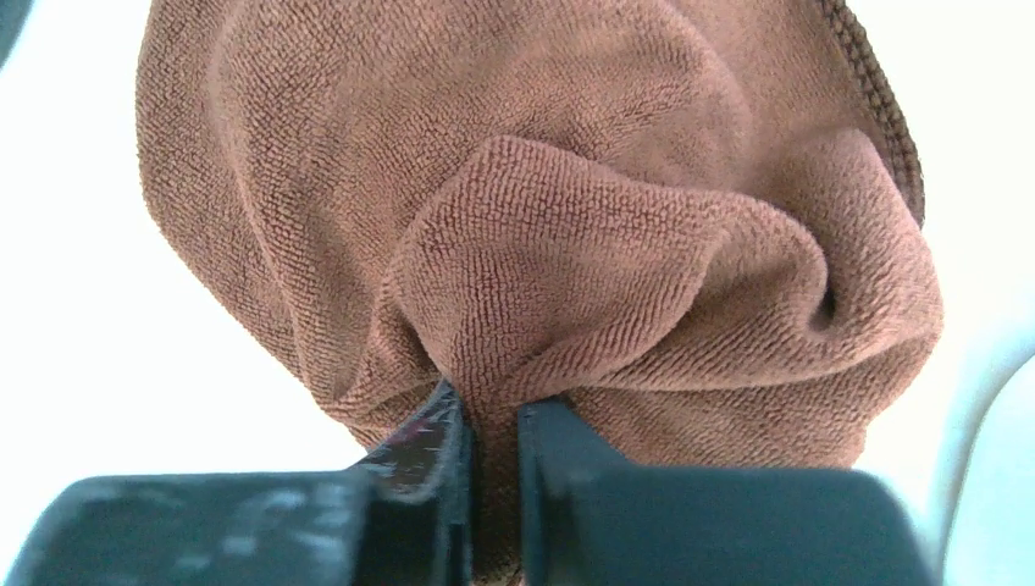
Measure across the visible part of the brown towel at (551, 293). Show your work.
True size ≈ 16.9 cm
Opposite edges: (212, 293), (939, 293)
Size in pixels = 939 - 212 = 727 px
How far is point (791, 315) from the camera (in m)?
0.108
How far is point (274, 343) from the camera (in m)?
0.135
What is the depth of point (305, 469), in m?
0.154
